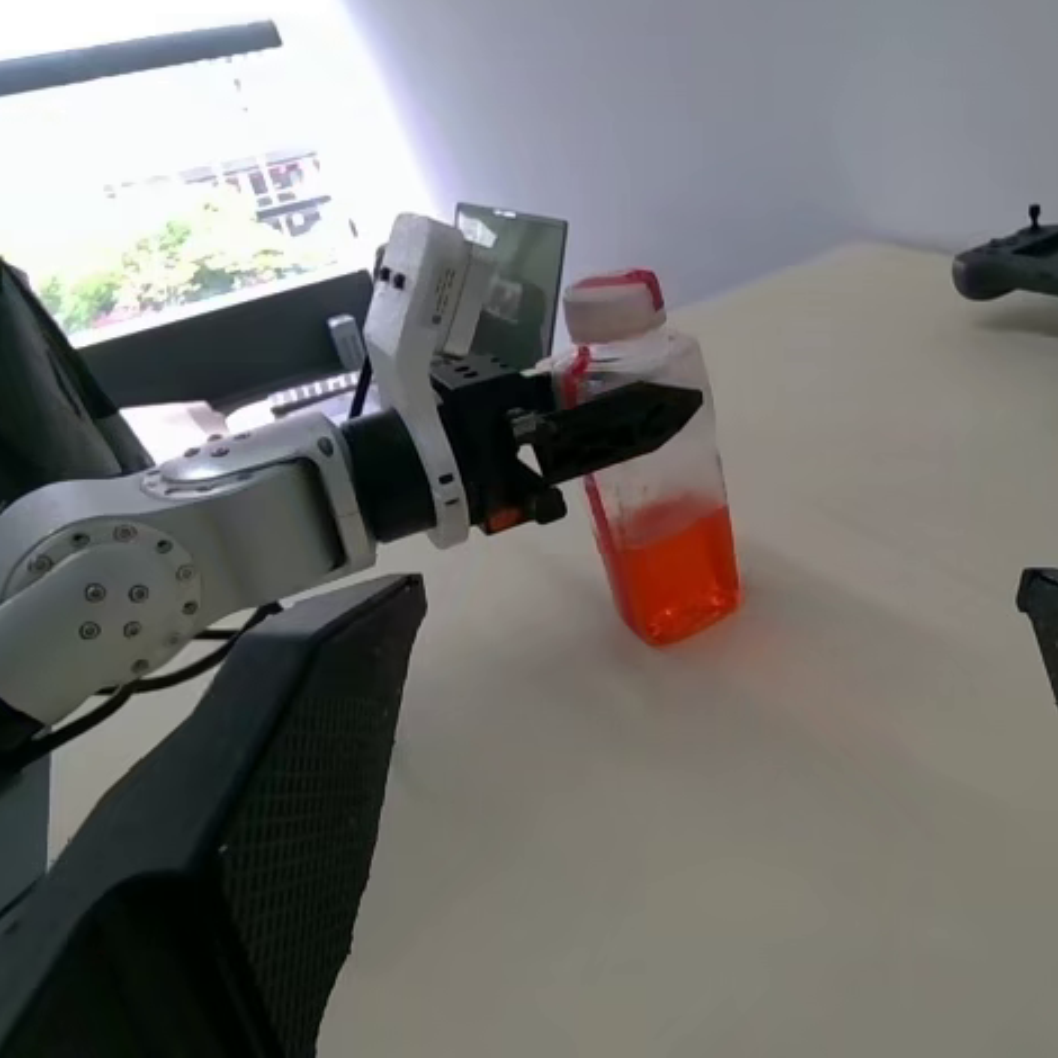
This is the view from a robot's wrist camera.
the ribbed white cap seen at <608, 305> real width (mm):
25
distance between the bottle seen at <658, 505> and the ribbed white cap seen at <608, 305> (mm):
86
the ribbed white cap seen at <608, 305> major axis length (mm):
39
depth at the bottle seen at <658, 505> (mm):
374
